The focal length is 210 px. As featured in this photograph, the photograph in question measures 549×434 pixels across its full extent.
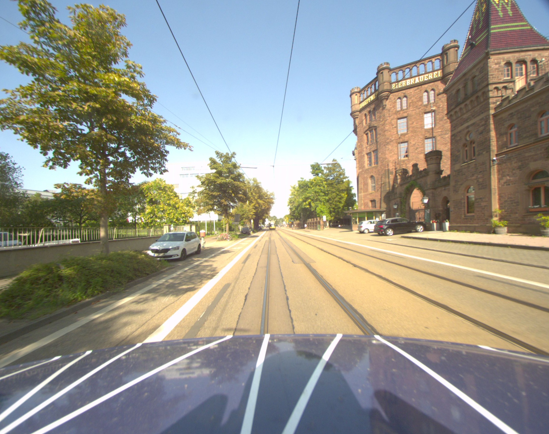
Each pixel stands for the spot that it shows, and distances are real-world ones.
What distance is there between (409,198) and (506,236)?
520 inches

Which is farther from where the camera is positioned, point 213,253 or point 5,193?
point 5,193

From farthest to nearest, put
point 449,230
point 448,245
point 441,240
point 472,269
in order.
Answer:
point 449,230
point 441,240
point 448,245
point 472,269

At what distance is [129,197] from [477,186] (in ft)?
68.6

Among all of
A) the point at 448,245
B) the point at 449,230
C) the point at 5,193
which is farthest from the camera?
the point at 5,193

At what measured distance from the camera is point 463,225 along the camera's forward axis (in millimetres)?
16768

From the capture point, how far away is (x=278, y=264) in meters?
8.87

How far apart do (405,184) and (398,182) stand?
1.48 metres

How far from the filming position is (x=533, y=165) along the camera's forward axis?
1261cm

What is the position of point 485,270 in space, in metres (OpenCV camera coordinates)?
(6.74, 1.74, 7.00)

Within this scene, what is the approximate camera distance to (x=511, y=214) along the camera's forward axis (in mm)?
13727

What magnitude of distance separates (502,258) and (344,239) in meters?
12.0

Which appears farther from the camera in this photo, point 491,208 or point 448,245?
point 491,208

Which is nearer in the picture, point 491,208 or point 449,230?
point 491,208

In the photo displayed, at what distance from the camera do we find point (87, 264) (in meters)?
5.67

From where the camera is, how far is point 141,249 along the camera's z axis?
14.5 meters

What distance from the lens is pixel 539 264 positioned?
7.55 metres

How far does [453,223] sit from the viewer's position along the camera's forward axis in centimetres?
1776

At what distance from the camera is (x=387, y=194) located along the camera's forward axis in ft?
102

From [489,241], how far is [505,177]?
193 inches

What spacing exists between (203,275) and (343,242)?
12980 millimetres

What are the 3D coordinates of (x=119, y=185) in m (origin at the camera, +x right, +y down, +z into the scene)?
(-5.74, -1.15, 7.70)

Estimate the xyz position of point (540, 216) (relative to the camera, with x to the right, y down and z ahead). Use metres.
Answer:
(14.50, -0.01, 12.17)
